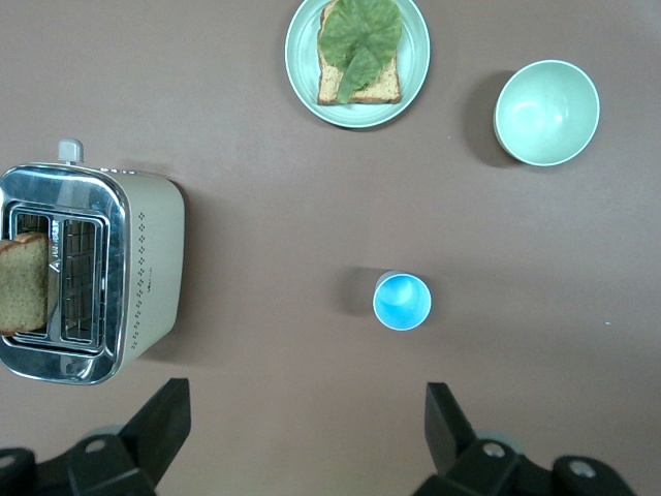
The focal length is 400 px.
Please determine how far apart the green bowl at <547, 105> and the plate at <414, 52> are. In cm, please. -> I'd say 20.3 centimetres.
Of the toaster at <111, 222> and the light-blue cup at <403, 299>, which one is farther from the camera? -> The light-blue cup is deeper.
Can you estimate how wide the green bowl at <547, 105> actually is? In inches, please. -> Probably around 5.2 inches.
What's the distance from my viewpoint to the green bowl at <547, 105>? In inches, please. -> Depth: 22.0 inches.
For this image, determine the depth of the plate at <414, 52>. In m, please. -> The depth is 0.559 metres.
